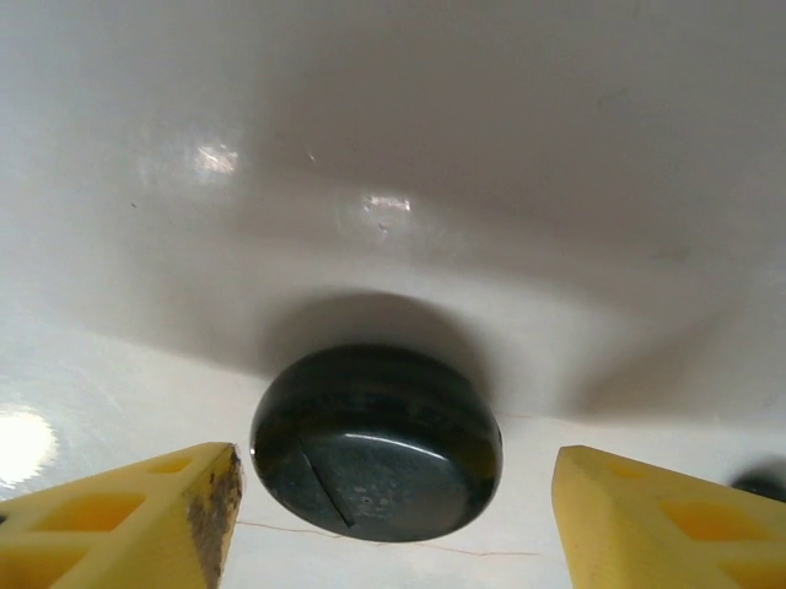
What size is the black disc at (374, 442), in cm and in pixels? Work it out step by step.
Physical size: about 4.7 cm
Edges: (252, 425), (501, 460)
Size in the image = sqrt((501 - 252)^2 + (460 - 425)^2) = 251 px
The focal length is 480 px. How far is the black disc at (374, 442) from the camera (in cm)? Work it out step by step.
Distance from the camera = focal length * physical size / size in the image = 480 * 4.7 / 251 = 9.0 cm
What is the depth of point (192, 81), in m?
0.066
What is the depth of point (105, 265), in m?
0.090
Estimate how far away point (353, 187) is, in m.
0.073
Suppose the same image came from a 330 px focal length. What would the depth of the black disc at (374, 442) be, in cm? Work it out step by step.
Distance from the camera = focal length * physical size / size in the image = 330 * 4.7 / 251 = 6.2 cm
